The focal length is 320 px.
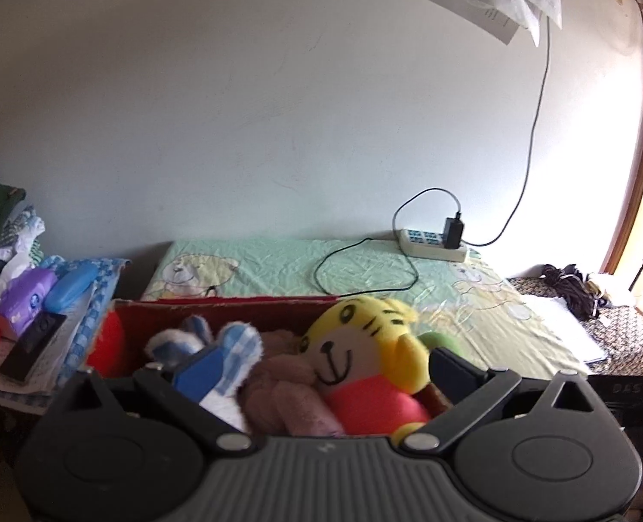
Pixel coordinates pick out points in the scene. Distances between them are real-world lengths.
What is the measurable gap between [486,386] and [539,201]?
3.249 ft

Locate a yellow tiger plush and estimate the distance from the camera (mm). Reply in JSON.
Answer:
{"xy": [361, 350], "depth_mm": 242}

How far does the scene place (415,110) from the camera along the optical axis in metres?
0.641

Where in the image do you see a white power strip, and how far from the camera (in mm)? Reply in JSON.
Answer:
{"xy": [433, 242], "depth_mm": 723}

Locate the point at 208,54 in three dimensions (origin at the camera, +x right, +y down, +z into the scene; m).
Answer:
(-0.227, -0.412, 0.514)

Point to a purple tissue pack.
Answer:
[26, 298]

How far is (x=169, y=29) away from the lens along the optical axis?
465 mm

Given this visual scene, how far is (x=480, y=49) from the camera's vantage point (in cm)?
57.5

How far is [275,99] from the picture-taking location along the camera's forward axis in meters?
0.587

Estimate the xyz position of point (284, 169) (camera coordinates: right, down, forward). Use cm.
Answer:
(-8.0, -19.6, 66.3)

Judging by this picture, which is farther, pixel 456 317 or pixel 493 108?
pixel 493 108

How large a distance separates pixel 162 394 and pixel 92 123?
0.724m

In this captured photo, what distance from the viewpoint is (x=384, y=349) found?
0.236 m

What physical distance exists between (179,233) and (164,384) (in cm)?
67.5

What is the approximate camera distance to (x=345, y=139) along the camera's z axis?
0.653 m

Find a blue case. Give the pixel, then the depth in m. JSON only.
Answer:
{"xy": [69, 285], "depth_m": 0.450}

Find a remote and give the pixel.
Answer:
(31, 350)

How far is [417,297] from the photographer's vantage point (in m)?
0.573

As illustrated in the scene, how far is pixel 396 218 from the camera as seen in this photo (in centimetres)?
76.5

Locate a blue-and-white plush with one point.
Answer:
[229, 345]

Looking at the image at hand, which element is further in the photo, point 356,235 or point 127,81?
point 356,235

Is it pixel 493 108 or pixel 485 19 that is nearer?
pixel 485 19

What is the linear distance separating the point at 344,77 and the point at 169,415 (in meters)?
0.671
